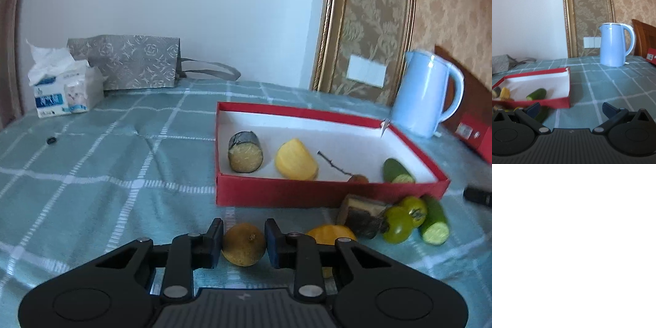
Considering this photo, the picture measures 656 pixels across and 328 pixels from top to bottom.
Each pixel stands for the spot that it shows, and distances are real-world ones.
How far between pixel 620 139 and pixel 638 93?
263 millimetres

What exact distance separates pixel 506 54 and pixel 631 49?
757 mm

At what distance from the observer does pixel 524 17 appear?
62.0 cm

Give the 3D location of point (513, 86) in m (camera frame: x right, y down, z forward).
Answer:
(-0.254, 0.018, 0.334)

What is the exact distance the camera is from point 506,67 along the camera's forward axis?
51.6 cm

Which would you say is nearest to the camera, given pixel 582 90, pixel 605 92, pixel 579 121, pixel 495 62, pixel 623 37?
pixel 579 121

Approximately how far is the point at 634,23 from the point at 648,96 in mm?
793

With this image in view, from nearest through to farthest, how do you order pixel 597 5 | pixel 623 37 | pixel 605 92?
pixel 605 92
pixel 623 37
pixel 597 5

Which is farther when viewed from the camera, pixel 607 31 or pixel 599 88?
pixel 607 31

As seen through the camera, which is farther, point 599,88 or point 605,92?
point 599,88

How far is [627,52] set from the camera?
42.3 cm

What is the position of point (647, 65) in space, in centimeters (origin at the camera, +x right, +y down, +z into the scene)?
(47.8, -10.4, 46.2)

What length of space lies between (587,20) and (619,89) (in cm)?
61.1

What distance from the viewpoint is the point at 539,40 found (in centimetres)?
74.0

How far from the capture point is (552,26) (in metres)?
0.696

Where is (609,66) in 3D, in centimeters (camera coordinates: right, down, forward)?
(18.5, -8.1, 46.7)

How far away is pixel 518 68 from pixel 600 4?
2.638 feet

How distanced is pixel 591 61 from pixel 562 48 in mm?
360

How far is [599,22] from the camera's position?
24.60 inches

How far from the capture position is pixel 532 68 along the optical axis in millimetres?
514

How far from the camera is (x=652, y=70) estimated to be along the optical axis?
0.389m

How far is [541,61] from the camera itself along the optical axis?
645 millimetres

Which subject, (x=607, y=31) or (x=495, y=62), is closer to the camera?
(x=607, y=31)
